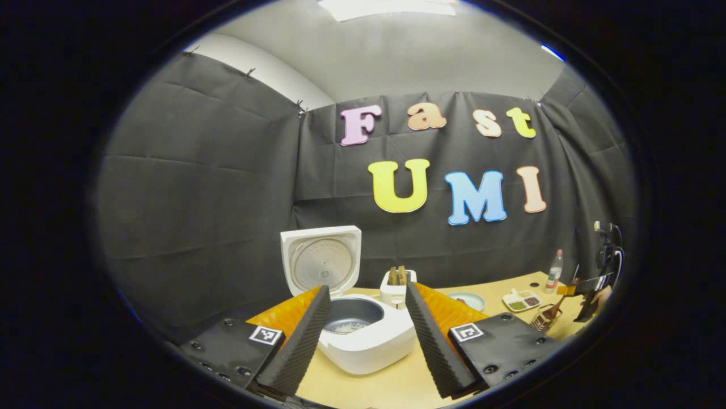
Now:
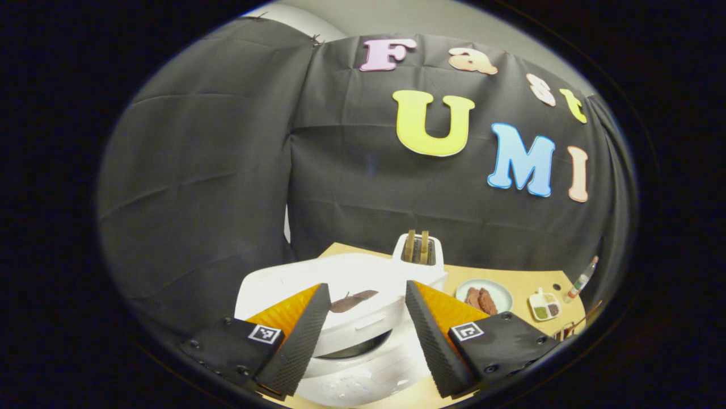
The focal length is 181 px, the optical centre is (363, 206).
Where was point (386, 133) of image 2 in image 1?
[367, 200]
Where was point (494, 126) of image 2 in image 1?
[447, 177]
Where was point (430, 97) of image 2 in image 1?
[395, 165]
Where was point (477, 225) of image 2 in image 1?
[448, 256]
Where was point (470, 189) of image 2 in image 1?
[437, 230]
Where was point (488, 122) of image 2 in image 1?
[442, 174]
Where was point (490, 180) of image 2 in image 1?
[450, 221]
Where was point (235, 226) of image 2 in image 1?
[259, 278]
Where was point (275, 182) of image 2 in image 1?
hidden
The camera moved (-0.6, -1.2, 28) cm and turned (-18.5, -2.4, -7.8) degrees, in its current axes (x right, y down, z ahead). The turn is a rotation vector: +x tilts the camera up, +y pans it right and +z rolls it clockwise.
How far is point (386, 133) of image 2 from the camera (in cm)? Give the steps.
Match in image 1: (367, 200)
Lens distortion: too large to triangulate
Estimated depth ≈ 72.5 cm
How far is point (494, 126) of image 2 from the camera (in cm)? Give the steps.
Match in image 1: (447, 177)
Lens distortion: too large to triangulate
Estimated depth ≈ 54.7 cm
